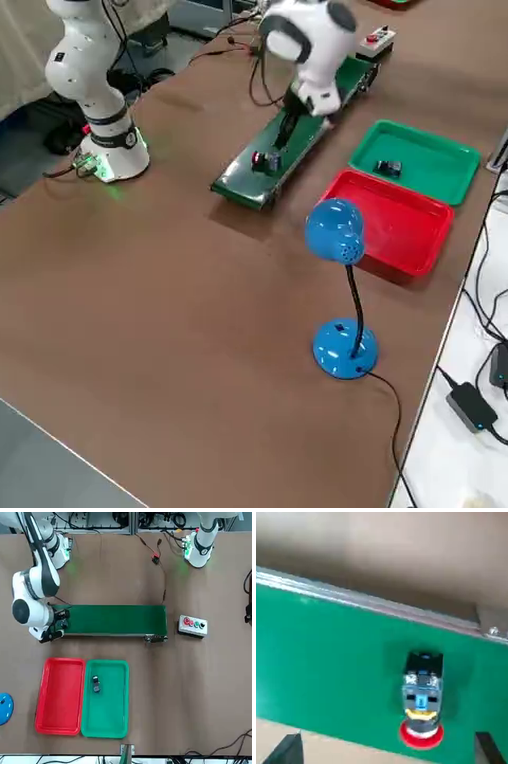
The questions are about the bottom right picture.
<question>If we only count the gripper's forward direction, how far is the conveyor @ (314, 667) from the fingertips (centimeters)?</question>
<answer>11.3</answer>
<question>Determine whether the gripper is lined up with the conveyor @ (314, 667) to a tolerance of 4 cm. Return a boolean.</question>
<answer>false</answer>
